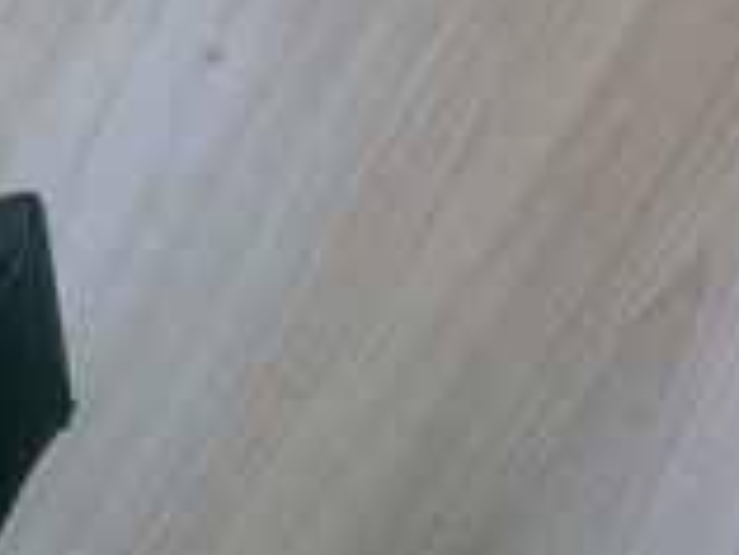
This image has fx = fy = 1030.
What's the z-distance of the point at x=58, y=87 from the camera (centimeters)? Number only. 22.2
Work out how far the point at x=506, y=181 is from the point at x=129, y=44. Answer in centimeters. Number only. 8.7
Give me the depth of the point at x=595, y=214. Answer in centimeters. Number only. 21.4
Work out how far the point at x=96, y=157 is from the camera's viewpoint. Answer in centimeters. Number only. 21.6
